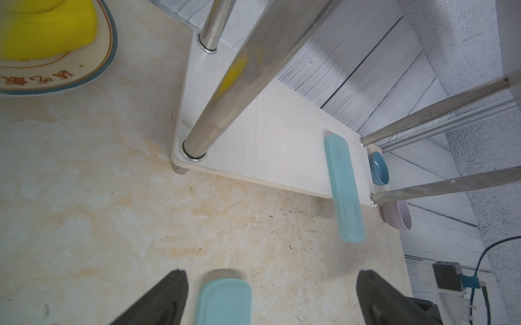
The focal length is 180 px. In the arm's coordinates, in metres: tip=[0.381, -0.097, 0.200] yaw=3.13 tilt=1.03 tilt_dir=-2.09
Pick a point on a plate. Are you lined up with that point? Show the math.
Plate: at (62, 72)
Spot straight below the gripper: (175, 261)
Offset right in the image ≈ -0.149 m
Offset up in the image ≈ 0.180 m
Image right, in the arm's axes = (cos(yaw), sin(yaw)) = (cos(3.13), sin(3.13)) = (-1.000, 0.012)
Image up, in the arm's axes = (-sin(yaw), cos(yaw)) = (-0.012, -1.000)
Move = offset right × image right + offset up × image up = -0.149 × (-1.000, 0.012) + 0.180 × (-0.012, -1.000) = (0.147, -0.182) m
New position = tip + move = (0.381, -0.097) + (0.147, -0.182) = (0.528, -0.279) m
Distance to move = √(0.147² + (-0.182)²) = 0.234 m
Lined up (within 0.02 m)? 0.234 ≥ 0.02, so no
